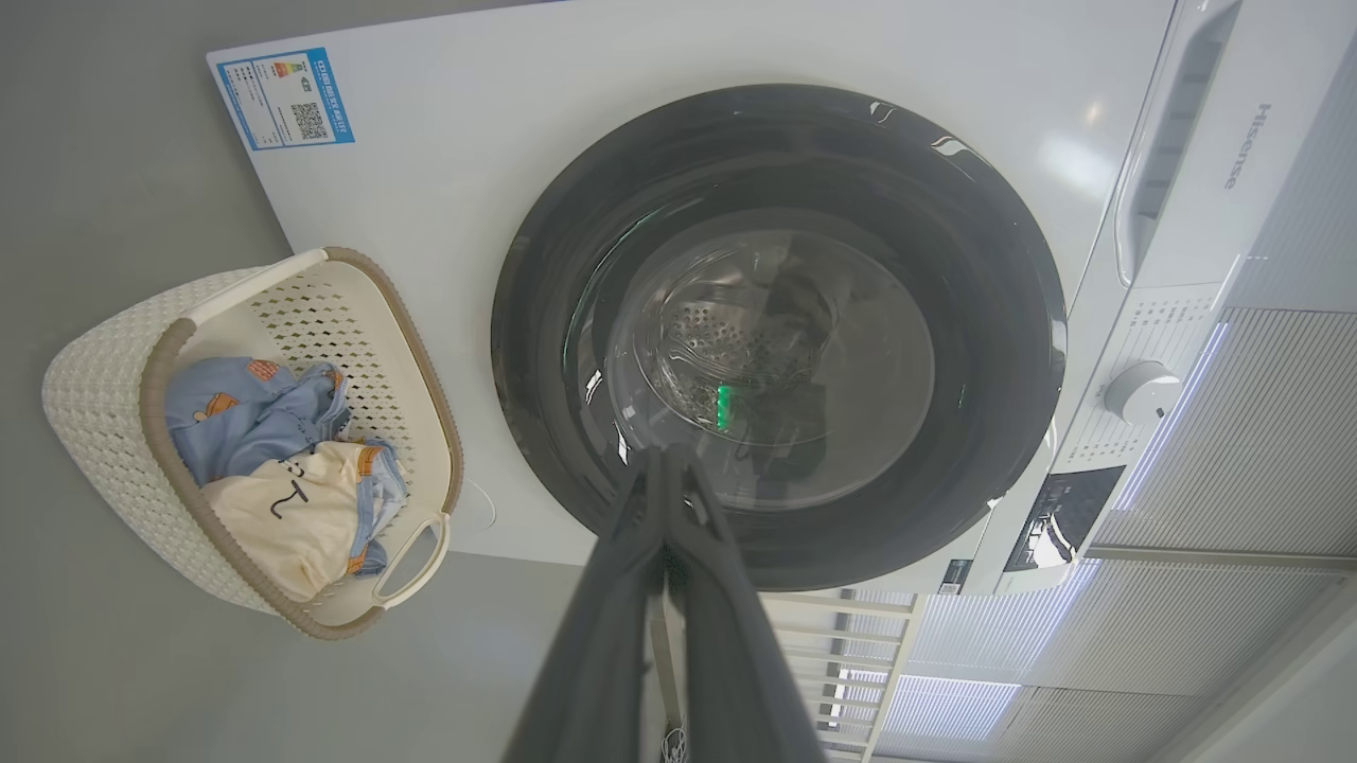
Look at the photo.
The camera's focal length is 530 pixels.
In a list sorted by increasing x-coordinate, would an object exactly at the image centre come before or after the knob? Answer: before
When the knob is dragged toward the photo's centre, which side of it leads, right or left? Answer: left
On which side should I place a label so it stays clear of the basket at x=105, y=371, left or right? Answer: right
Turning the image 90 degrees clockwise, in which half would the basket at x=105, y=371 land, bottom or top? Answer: top
